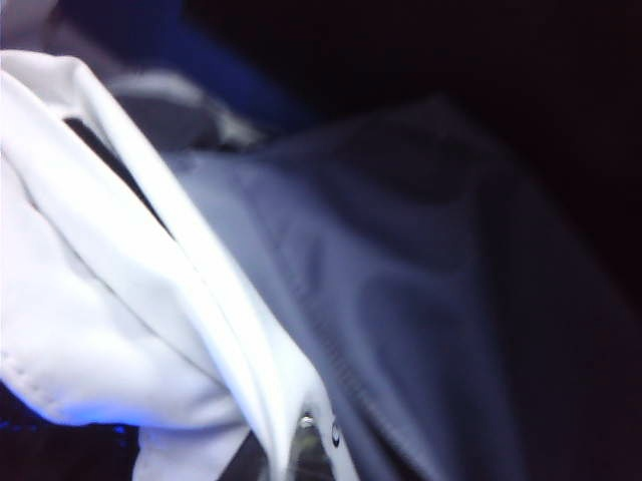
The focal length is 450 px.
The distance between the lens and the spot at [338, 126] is 0.334 metres.
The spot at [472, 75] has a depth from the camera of 0.328 metres.
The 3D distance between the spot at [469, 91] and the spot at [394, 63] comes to 0.061 metres.
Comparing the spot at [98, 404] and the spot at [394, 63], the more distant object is the spot at [394, 63].
